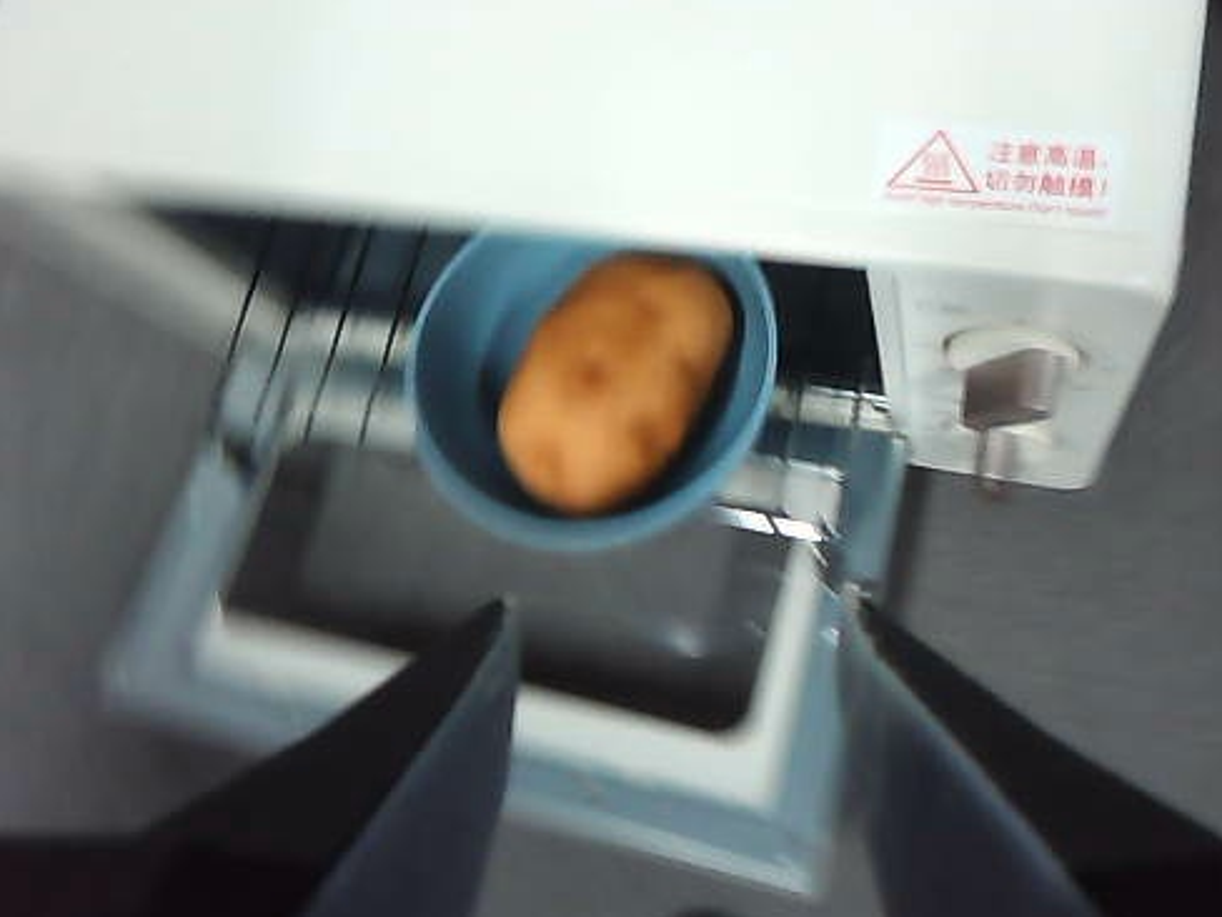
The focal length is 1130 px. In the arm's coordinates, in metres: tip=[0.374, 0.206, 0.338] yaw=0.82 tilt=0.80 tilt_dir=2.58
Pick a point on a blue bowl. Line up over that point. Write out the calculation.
Blue bowl: at (439, 422)
Where the gripper would land: (841, 815)
Gap right in the image ≈ -0.116 m
Gap up in the image ≈ 0.110 m
Image right, in the arm's axes = (cos(yaw), sin(yaw)) = (cos(0.82), sin(0.82)) = (0.682, 0.731)
Image up, in the arm's axes = (-sin(yaw), cos(yaw)) = (-0.731, 0.682)
Move = gap right · image right + gap up · image up = -0.116 · (0.682, 0.731) + 0.110 · (-0.731, 0.682) = (-0.160, -0.010) m
New position = tip + move = (0.374, 0.206) + (-0.160, -0.010) = (0.214, 0.196) m
Length of the move = √((-0.160)² + (-0.010)²) = 0.160 m
Lined up before moving (within 0.02 m)? 0.160 ≥ 0.02, so no
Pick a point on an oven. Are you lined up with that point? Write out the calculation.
Oven: at (572, 11)
Where the gripper would land: (841, 815)
Gap right in the image ≈ -0.051 m
Gap up in the image ≈ 0.191 m
Image right, in the arm's axes = (cos(yaw), sin(yaw)) = (cos(0.82), sin(0.82)) = (0.682, 0.731)
Image up, in the arm's axes = (-sin(yaw), cos(yaw)) = (-0.731, 0.682)
Move = gap right · image right + gap up · image up = -0.051 · (0.682, 0.731) + 0.191 · (-0.731, 0.682) = (-0.174, 0.093) m
New position = tip + move = (0.374, 0.206) + (-0.174, 0.093) = (0.200, 0.299) m
Length of the move = √((-0.174)² + 0.093²) = 0.197 m
Lined up (within 0.02 m)? 0.197 ≥ 0.02, so no
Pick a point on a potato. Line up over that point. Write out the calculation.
Potato: at (614, 379)
Where the gripper would land: (841, 815)
Gap right in the image ≈ -0.055 m
Gap up in the image ≈ 0.115 m
Image right, in the arm's axes = (cos(yaw), sin(yaw)) = (cos(0.82), sin(0.82)) = (0.682, 0.731)
Image up, in the arm's axes = (-sin(yaw), cos(yaw)) = (-0.731, 0.682)
Move = gap right · image right + gap up · image up = -0.055 · (0.682, 0.731) + 0.115 · (-0.731, 0.682) = (-0.122, 0.038) m
New position = tip + move = (0.374, 0.206) + (-0.122, 0.038) = (0.252, 0.244) m
Length of the move = √((-0.122)² + 0.038²) = 0.128 m
Lined up before moving (within 0.02 m)? 0.128 ≥ 0.02, so no
